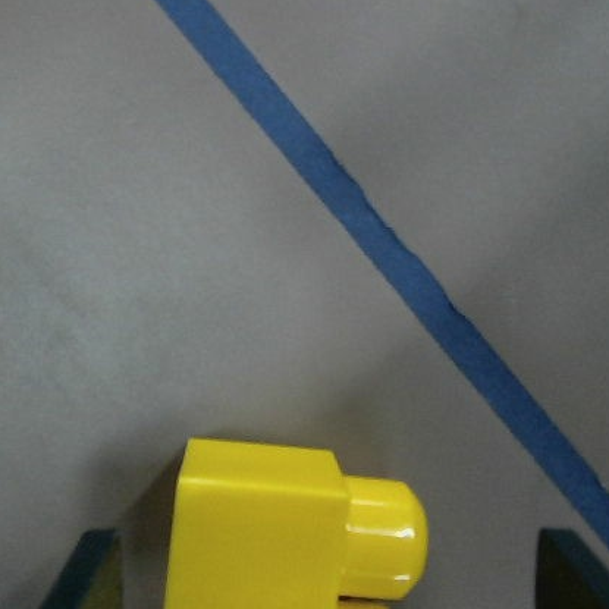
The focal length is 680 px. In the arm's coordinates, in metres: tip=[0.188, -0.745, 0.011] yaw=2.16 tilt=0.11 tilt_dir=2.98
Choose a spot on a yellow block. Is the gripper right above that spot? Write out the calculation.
Yellow block: at (279, 534)
Spot straight below the gripper: (334, 538)
Offset right in the image ≈ -0.014 m
Offset up in the image ≈ 0.007 m
Image right, in the arm's axes = (cos(yaw), sin(yaw)) = (cos(2.16), sin(2.16)) = (-0.556, 0.831)
Image up, in the arm's axes = (-sin(yaw), cos(yaw)) = (-0.831, -0.556)
Move = offset right × image right + offset up × image up = -0.014 × (-0.556, 0.831) + 0.007 × (-0.831, -0.556) = (0.002, -0.016) m
Goal = tip + move = (0.188, -0.745) + (0.002, -0.016) = (0.190, -0.761) m
Length of the move = √(0.002² + (-0.016)²) = 0.016 m
Lined up (within 0.02 m)? 0.016 < 0.02, so yes
